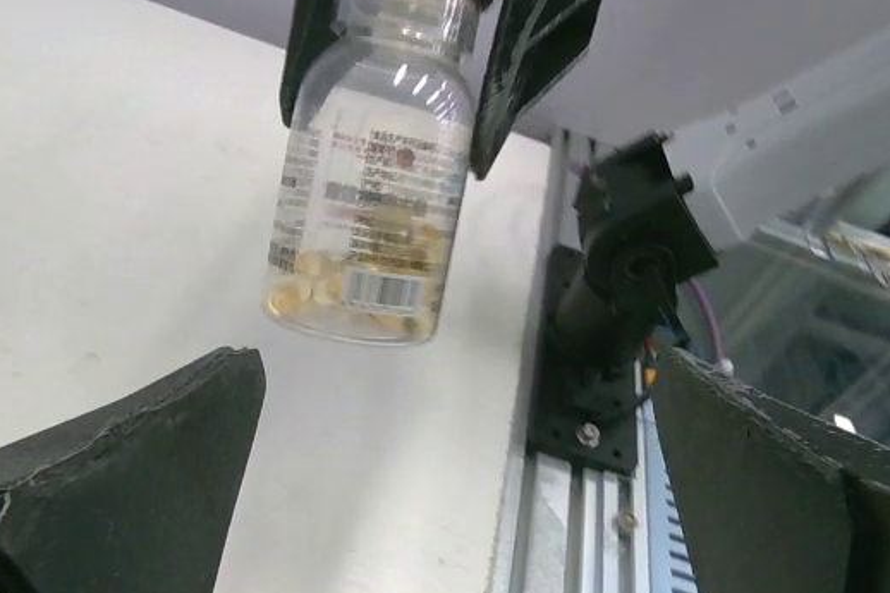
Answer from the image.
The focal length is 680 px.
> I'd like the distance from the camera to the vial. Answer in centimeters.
16.8
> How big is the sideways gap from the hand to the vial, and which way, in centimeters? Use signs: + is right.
-2.0
